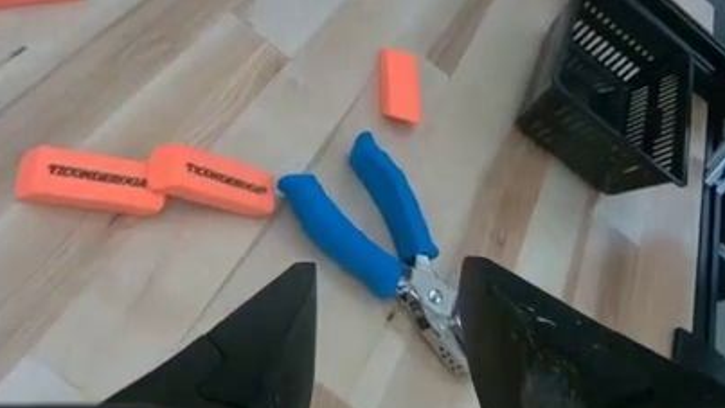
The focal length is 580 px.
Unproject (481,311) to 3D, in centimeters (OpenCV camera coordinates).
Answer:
(1.9, 1.7, 9.4)

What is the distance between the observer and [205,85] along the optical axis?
0.30 meters

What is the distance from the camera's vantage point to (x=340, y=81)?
34.2 centimetres

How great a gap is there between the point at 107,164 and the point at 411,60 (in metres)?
0.20

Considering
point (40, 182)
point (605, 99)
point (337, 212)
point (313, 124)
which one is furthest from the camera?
point (605, 99)

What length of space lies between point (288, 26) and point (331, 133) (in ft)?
0.24

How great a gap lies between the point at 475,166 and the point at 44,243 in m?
0.24

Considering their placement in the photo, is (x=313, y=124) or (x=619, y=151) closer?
(x=313, y=124)

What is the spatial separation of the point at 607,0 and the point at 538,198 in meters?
0.19

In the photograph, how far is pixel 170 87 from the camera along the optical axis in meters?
0.28

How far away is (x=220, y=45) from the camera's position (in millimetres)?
311

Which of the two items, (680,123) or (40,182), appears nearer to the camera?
(40,182)

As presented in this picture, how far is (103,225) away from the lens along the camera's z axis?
0.793 ft

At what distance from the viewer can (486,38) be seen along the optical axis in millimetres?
430

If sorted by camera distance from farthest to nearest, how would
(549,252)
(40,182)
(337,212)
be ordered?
(549,252)
(337,212)
(40,182)

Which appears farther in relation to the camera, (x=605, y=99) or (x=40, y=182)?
(x=605, y=99)

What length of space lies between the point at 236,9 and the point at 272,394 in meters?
0.30

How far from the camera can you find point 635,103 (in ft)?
1.52

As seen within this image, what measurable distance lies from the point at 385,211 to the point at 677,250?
24.7cm

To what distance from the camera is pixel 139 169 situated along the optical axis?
9.75 inches

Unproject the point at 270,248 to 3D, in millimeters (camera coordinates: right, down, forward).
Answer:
(-43, 21, 274)

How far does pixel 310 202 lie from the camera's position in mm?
275

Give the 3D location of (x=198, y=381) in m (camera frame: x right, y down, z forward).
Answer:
(-0.017, 0.019, 0.062)
